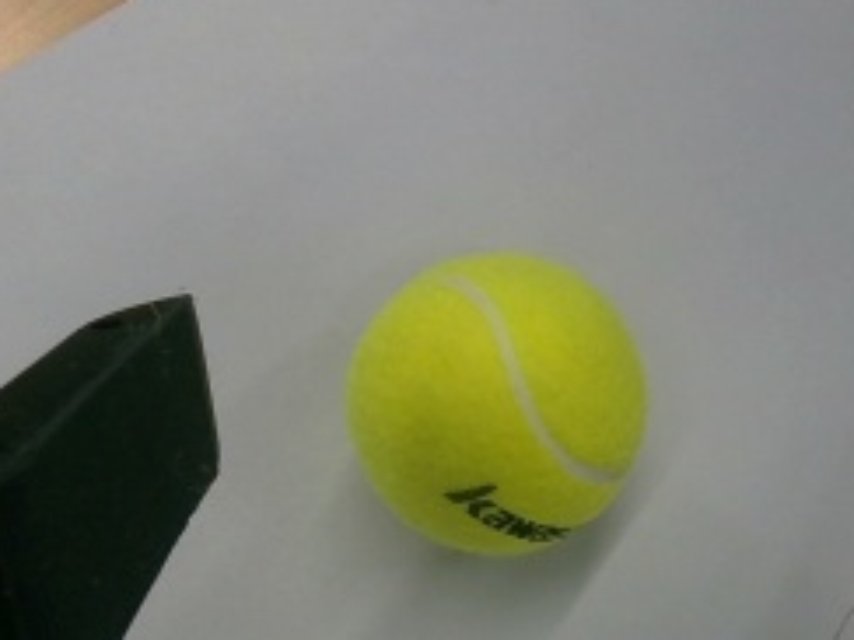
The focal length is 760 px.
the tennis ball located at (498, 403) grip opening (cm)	6
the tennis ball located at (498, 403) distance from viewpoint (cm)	14
